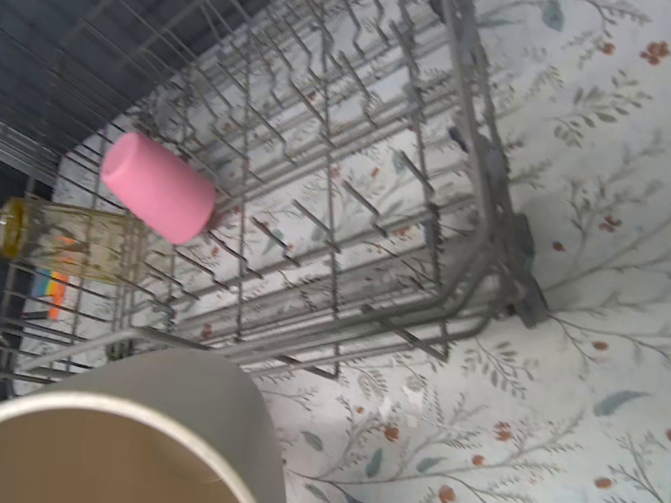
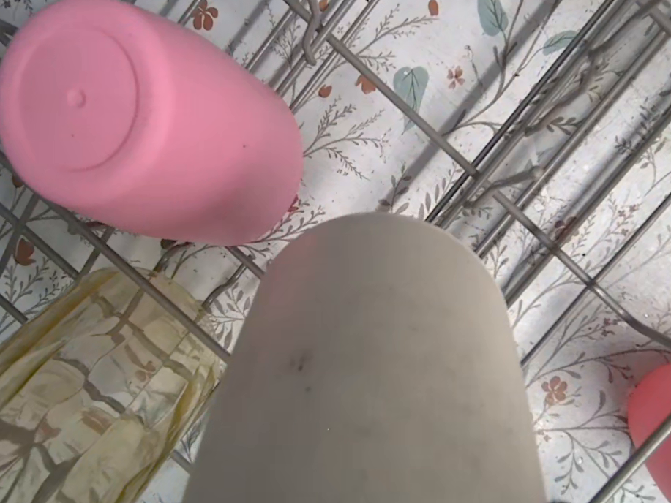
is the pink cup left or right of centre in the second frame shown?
left
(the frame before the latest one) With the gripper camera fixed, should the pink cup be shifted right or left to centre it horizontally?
right
